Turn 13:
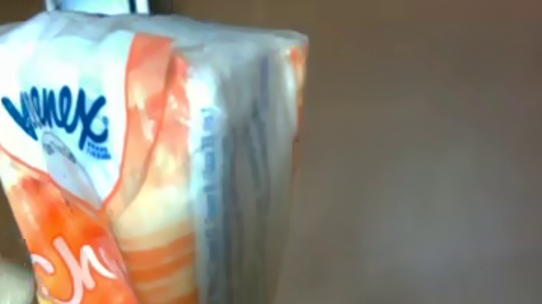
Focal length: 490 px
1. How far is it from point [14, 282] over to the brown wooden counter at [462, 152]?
40.0 cm
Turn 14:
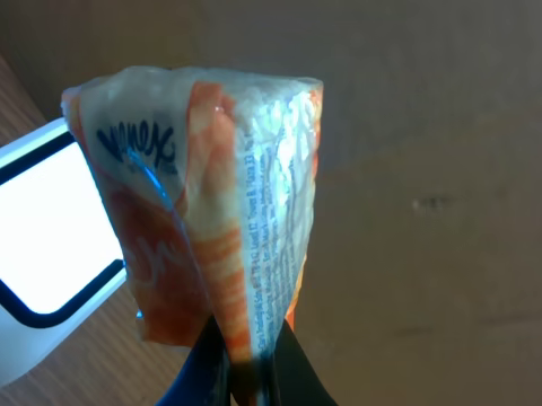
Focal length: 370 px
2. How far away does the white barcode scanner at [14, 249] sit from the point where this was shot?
15.9 cm
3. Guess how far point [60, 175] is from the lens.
17.4 cm
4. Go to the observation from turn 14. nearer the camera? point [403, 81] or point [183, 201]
point [183, 201]
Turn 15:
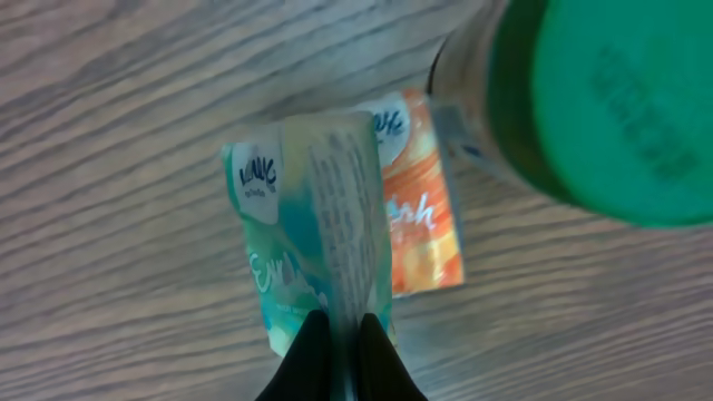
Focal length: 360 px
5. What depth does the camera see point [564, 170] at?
6.9 cm
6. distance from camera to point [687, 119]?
6.6 cm
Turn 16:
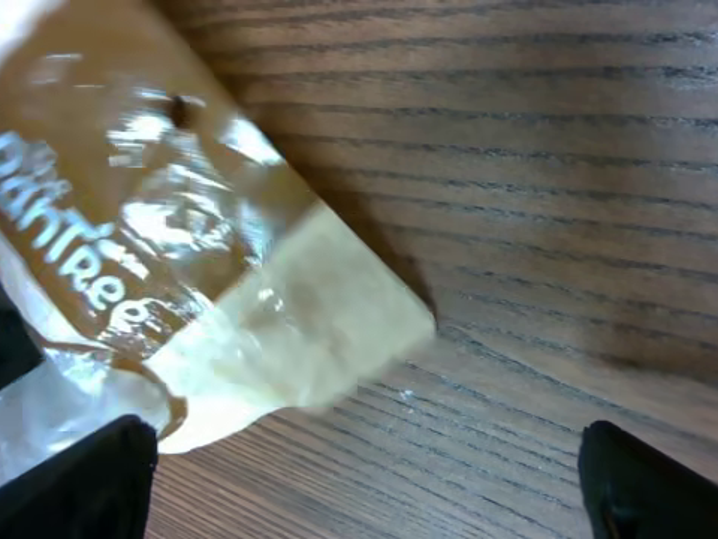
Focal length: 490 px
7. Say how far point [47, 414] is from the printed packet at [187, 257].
8.1 cm
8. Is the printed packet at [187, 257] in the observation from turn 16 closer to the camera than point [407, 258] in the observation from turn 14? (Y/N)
Y
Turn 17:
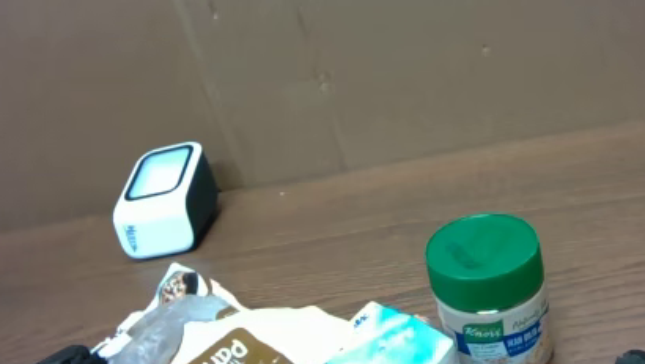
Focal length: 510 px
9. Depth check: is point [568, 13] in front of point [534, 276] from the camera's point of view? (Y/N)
N
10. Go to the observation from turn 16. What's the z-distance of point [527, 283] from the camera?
11.1 cm
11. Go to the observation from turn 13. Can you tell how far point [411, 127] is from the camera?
40.6 cm
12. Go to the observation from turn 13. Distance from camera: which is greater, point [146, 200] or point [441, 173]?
point [441, 173]
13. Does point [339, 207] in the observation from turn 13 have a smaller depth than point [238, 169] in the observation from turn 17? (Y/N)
Y
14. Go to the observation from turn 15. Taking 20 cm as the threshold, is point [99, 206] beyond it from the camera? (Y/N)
N
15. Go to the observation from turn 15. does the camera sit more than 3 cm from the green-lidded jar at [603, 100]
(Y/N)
Y
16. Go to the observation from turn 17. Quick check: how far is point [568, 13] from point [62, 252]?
66.9 cm
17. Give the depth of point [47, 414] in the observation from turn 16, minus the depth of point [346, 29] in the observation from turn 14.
-2.9 cm
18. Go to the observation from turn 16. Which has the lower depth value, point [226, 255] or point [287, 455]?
point [226, 255]
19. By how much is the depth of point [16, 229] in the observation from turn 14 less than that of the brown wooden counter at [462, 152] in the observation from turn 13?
23.2 cm
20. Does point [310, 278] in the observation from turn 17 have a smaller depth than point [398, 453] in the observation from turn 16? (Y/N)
N
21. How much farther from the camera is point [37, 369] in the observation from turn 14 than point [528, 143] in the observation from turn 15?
14.1 cm
